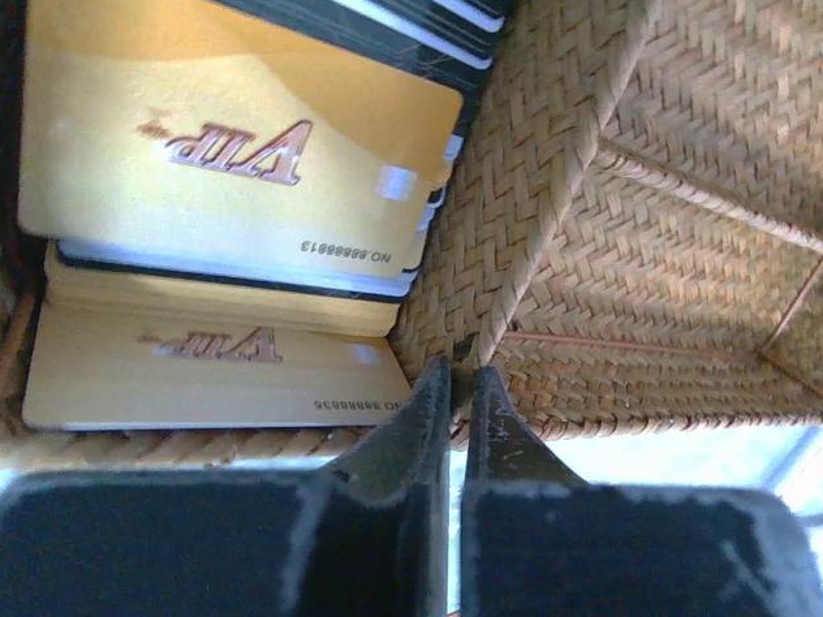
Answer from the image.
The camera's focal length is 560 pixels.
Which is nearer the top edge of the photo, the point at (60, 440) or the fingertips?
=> the fingertips
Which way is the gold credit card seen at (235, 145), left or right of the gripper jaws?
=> left
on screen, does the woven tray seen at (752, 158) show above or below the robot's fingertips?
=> above
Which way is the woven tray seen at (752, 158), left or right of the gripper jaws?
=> right
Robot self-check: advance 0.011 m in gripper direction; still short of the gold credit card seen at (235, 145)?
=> yes
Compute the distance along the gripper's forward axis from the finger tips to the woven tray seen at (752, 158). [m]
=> ~0.107 m
